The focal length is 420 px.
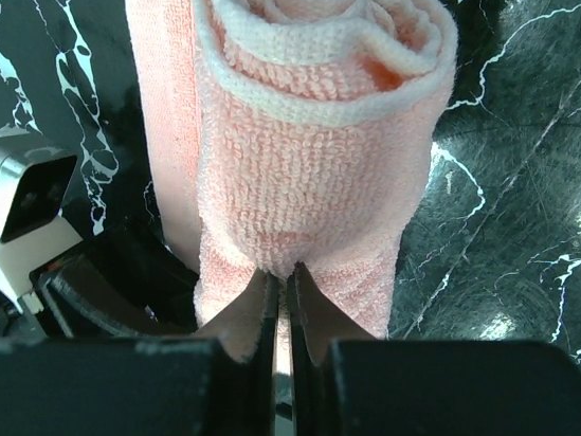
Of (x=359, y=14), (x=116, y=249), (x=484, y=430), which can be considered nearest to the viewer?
(x=484, y=430)

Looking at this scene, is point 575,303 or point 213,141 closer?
point 213,141

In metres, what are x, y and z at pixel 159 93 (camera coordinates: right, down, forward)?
(-0.053, -0.051, 0.167)

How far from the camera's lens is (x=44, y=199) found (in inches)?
7.87

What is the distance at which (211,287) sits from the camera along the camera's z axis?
155 mm

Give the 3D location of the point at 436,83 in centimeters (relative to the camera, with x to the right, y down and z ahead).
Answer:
(3.7, -3.4, 10.4)

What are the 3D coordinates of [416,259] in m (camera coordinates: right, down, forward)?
(0.063, 0.021, 0.207)

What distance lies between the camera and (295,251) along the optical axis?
0.418 feet

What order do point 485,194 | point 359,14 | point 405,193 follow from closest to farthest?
point 359,14 → point 405,193 → point 485,194

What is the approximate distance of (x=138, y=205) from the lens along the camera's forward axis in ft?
0.834

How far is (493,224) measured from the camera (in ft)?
0.601

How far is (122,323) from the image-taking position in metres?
0.179

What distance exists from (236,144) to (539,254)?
14.9 cm

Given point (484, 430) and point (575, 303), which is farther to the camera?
point (575, 303)

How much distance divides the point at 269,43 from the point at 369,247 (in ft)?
0.239

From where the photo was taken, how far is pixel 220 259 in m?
0.144

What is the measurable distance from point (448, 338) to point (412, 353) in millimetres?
216

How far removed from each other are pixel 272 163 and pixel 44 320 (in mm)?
141

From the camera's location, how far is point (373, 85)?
10.2cm

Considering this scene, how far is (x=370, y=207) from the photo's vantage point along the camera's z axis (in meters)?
0.125

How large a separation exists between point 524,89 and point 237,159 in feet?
0.364

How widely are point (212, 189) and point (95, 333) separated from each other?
10.1cm
